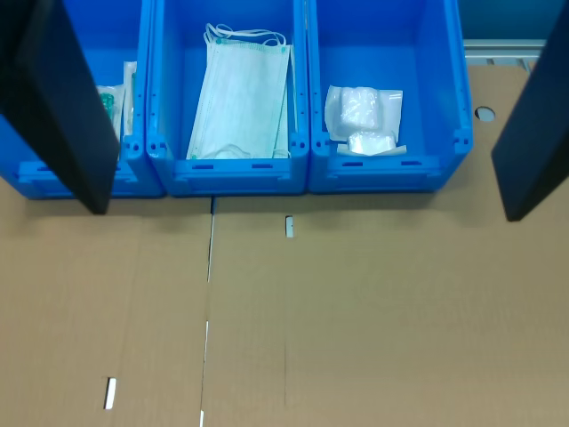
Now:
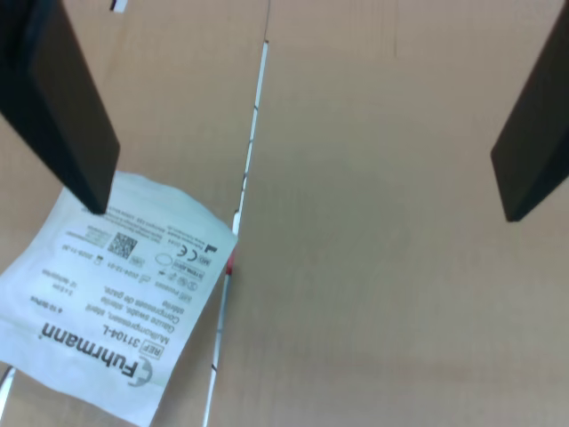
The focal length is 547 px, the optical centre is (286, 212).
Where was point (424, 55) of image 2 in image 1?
[303, 400]
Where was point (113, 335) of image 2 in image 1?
out of view
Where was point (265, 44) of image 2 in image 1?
[201, 414]
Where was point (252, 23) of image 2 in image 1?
[192, 399]
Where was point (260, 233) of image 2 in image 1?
out of view
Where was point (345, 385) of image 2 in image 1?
out of view
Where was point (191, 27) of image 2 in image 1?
[154, 411]
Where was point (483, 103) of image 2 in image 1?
out of view
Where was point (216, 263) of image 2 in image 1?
out of view
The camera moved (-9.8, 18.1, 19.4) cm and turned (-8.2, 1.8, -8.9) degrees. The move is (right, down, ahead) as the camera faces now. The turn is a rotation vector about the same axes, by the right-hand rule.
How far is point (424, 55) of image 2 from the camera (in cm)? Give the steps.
In image 1: (303, 400)
Lens distortion: small
With the camera's turn undone = (303, 400) rotated by (8.2, -1.8, 8.9) degrees = (263, 315)
Parallax in y = 315 - 55 = 260 px
Pixels from centre = 315 - 212 = 103 px
Depth = (focal length * move down - pixels from centre * move ahead) / parallax = (547 * 18.1 - 103 * 19.4) / 260 = (9900.7 - 1998.2) / 260 = 7902.5 / 260 = 30.4 cm
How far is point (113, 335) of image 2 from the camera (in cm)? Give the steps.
In image 1: out of view, so can't triangulate
Depth by eye ~ 18.8 cm
